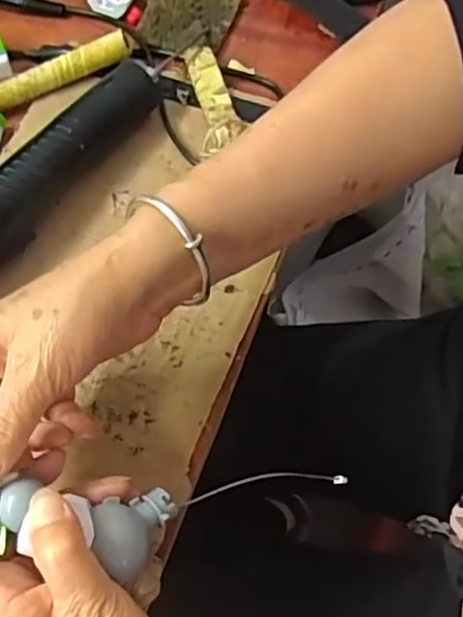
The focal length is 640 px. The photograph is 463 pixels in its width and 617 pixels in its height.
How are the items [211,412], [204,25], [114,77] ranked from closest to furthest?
[211,412]
[114,77]
[204,25]

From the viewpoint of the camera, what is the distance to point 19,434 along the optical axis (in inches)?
9.97

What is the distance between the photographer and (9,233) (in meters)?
0.366

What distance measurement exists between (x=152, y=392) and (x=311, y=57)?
10.00 inches

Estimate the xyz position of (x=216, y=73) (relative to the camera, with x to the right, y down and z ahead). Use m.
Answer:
(-0.013, -0.150, 0.441)

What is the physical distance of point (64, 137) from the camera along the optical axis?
1.241ft

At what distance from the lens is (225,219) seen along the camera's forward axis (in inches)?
10.89

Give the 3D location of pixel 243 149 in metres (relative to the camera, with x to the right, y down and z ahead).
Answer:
(0.003, -0.066, 0.284)

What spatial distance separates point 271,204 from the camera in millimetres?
286

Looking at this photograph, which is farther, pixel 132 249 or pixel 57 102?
pixel 57 102

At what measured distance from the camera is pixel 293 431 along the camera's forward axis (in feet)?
1.528

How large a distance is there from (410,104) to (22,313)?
0.604 ft

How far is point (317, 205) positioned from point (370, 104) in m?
0.045

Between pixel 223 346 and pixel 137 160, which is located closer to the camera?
pixel 223 346

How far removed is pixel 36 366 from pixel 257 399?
0.242 meters

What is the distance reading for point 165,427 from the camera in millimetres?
347

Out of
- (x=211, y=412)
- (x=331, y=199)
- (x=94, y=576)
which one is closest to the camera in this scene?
(x=94, y=576)

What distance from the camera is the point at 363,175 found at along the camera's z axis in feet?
0.984

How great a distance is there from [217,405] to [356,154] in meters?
0.146

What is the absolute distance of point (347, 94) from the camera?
0.962ft

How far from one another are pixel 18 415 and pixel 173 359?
12.6 centimetres

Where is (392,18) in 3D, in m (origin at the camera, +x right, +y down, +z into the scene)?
(0.067, -0.123, 0.307)
